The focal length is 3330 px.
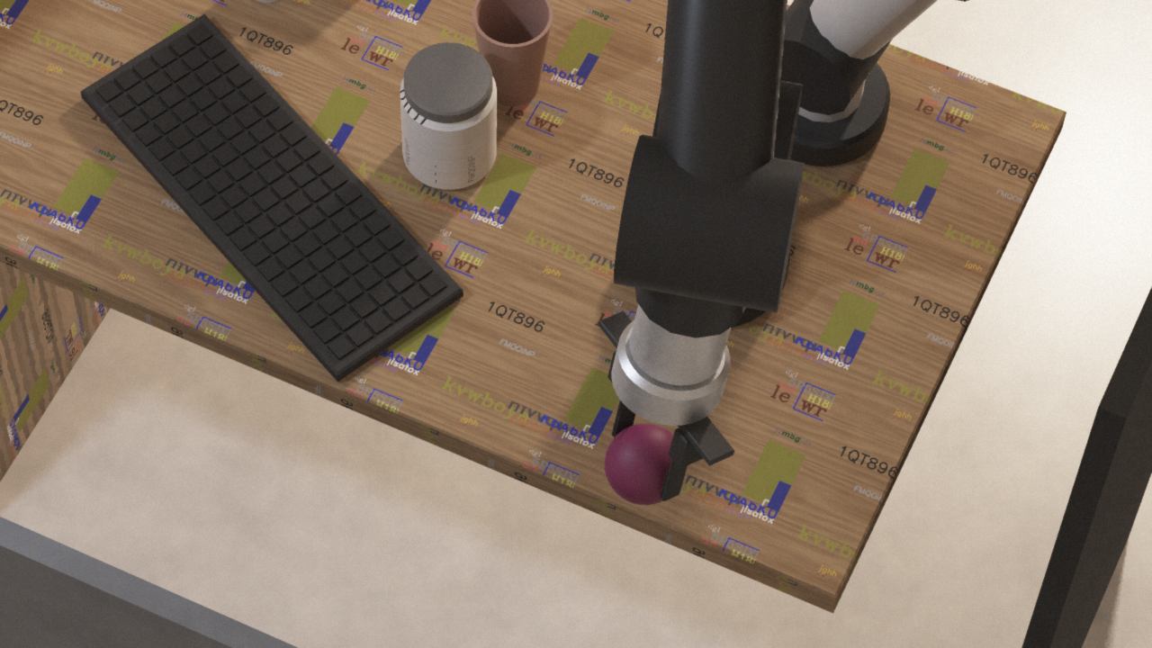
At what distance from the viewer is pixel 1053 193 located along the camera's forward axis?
361.1 cm

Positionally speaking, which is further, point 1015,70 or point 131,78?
point 1015,70

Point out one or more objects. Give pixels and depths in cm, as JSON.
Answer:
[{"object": "jar", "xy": [448, 116], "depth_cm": 270.0}, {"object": "keyboard", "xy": [272, 196], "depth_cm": 276.7}]

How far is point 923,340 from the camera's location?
2729 millimetres

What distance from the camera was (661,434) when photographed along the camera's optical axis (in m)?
2.294

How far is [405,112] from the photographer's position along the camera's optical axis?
8.944 ft

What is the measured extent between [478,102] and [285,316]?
9.24 inches

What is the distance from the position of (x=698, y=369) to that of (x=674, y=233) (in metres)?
0.143

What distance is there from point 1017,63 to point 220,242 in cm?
125.4

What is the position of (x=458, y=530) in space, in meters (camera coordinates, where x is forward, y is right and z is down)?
(3.384, -0.119, 0.210)

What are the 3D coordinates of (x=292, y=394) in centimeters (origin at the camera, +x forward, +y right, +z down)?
(346.1, -29.6, 7.4)

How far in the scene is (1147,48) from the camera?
3.713 meters

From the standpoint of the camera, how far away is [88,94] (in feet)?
9.251

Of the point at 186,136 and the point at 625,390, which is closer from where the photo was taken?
the point at 625,390

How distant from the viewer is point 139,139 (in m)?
2.795

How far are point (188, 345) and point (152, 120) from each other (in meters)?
0.711

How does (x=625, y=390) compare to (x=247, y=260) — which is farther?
(x=247, y=260)

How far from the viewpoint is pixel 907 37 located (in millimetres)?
3714
